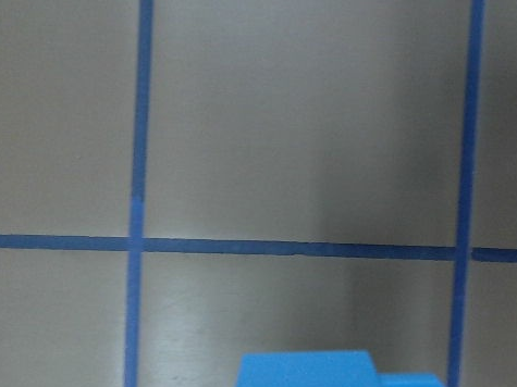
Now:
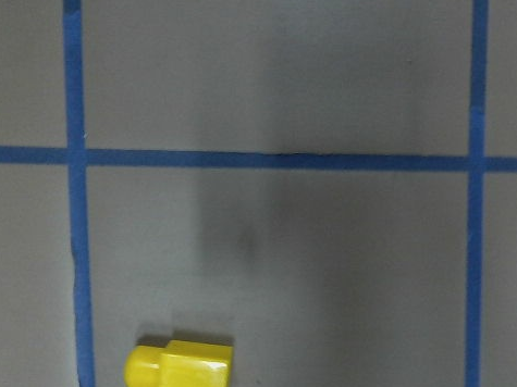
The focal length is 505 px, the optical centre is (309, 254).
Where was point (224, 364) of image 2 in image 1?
out of view
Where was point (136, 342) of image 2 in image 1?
out of view
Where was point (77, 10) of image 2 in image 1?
out of view
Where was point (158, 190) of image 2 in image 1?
out of view
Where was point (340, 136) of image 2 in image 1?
[15, 226]
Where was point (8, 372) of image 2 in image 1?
out of view
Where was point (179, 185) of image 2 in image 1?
out of view
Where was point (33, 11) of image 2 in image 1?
out of view
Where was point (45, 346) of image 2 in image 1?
out of view
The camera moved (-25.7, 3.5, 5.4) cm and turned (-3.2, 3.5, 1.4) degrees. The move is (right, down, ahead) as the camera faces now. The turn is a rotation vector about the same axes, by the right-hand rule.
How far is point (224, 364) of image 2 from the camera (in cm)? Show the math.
Same point in image 1: out of view, so can't triangulate
Depth by eye: about 27.6 cm
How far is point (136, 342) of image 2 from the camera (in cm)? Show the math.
Same point in image 1: out of view, so can't triangulate
Depth by eye: about 30.1 cm
